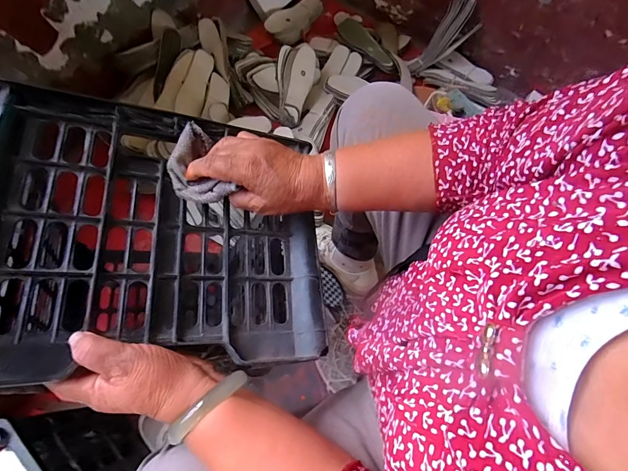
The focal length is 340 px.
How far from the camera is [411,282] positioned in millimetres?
341

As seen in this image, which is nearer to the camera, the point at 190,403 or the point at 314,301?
the point at 190,403

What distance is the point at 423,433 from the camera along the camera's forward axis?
211mm

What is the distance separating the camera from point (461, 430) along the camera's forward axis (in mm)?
182

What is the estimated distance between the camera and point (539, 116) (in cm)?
26.9

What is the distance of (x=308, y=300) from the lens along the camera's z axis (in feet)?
1.209

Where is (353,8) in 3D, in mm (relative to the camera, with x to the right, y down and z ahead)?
(144, -820, 1222)

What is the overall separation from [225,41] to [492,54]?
806mm

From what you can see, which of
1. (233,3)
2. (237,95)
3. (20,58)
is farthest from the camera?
(233,3)

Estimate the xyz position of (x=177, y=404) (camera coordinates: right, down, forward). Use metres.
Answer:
(-0.108, 0.133, 0.268)

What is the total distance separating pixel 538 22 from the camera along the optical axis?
2.975ft

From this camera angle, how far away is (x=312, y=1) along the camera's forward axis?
1.208 metres

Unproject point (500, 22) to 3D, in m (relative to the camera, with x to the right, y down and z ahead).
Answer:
(0.532, -0.609, 0.962)

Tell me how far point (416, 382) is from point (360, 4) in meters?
1.339

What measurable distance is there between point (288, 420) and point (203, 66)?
931mm

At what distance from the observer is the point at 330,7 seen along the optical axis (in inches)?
49.84

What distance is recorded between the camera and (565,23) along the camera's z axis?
0.869 meters

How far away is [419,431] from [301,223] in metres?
0.246

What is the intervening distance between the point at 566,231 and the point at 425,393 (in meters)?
0.131

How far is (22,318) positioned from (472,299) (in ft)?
1.131

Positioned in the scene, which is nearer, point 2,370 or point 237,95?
point 2,370

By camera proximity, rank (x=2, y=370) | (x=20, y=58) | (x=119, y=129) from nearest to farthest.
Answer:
1. (x=2, y=370)
2. (x=119, y=129)
3. (x=20, y=58)

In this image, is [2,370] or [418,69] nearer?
[2,370]
